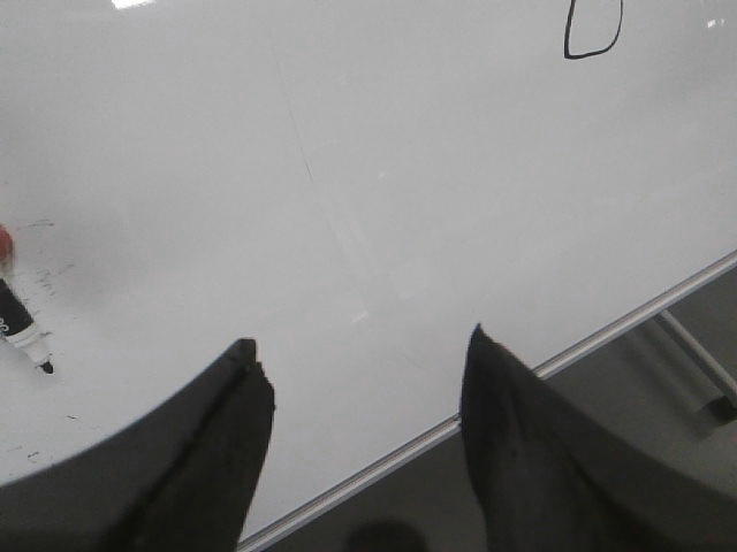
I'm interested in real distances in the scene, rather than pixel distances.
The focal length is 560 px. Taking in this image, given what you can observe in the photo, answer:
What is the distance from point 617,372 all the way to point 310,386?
3.386 feet

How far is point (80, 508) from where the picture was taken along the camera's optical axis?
62 mm

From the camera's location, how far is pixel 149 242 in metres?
0.318

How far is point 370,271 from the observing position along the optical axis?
1.266ft

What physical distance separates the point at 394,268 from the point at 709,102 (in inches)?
11.69

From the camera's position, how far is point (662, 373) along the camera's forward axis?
123.3cm

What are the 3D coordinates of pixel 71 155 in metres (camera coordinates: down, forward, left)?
(-0.048, 0.288, 0.150)

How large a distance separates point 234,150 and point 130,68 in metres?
0.065

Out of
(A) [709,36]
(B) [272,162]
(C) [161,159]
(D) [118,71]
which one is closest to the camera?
(D) [118,71]

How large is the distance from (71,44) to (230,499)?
252mm

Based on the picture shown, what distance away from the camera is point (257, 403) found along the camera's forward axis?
11.3cm

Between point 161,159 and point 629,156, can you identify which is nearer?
point 161,159

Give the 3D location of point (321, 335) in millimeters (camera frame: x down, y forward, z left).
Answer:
(58, 388, 33)

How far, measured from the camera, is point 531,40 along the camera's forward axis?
374 mm

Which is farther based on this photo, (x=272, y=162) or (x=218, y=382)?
(x=272, y=162)

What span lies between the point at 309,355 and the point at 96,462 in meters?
0.321

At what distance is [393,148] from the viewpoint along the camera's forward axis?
0.360 m

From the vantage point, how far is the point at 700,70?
44.4 cm

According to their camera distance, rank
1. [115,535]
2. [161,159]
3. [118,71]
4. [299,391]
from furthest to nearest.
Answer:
[299,391], [161,159], [118,71], [115,535]

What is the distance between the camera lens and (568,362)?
497 mm

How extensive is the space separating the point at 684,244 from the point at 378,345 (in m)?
0.303

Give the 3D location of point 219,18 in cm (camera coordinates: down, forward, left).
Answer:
(-11.9, 29.2, 7.7)

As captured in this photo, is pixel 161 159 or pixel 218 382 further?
pixel 161 159
